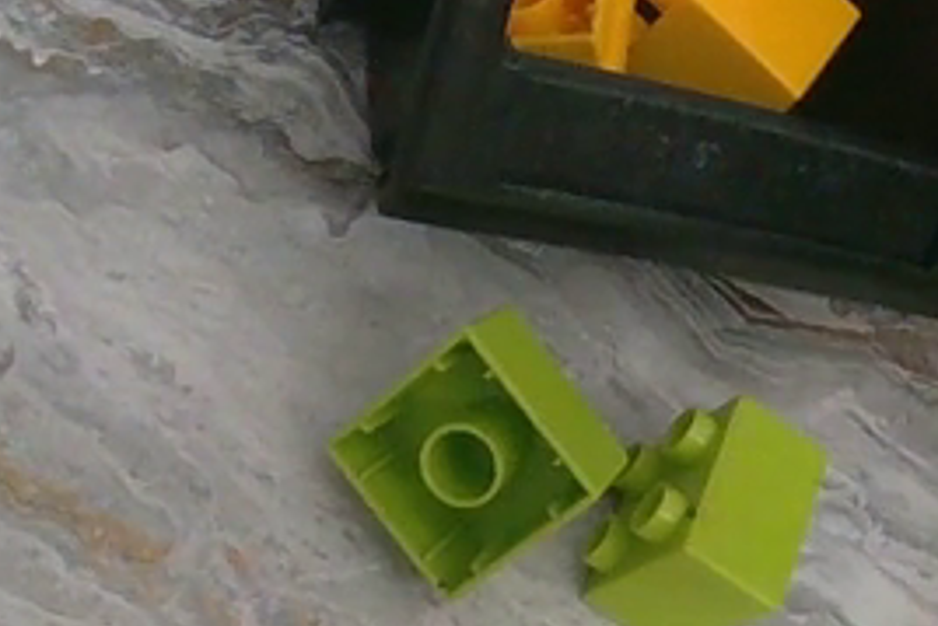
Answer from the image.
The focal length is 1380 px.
If objects are stored in an array ordered by image column, with index 0 at the left, which gets the last index: the lime green brick located at column 484, row 449 or the yellow-orange lego located at column 750, row 29?
A. the lime green brick
B. the yellow-orange lego
=> B. the yellow-orange lego
A lid slides in horizontally and hides the lime green brick located at column 484, row 449 only after hiding the yellow-orange lego located at column 750, row 29. From which side of the image does it enter: right or left?
A. right
B. left
=> A. right
If you read the image row by row starting at the bottom edge, which of the yellow-orange lego located at column 750, row 29 or the lime green brick located at column 484, row 449 comes up first?
A. the yellow-orange lego
B. the lime green brick
=> B. the lime green brick
